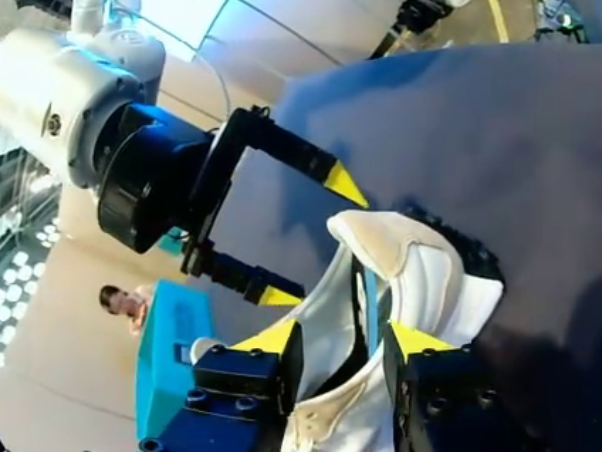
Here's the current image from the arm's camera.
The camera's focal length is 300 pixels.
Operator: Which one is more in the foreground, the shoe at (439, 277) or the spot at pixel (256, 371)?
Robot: the spot at pixel (256, 371)
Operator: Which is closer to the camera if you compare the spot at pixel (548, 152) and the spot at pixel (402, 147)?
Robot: the spot at pixel (548, 152)
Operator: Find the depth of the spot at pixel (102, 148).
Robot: 0.178 m
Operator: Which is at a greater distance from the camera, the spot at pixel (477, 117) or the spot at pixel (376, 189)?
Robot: the spot at pixel (376, 189)
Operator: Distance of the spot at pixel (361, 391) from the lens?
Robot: 0.144 m
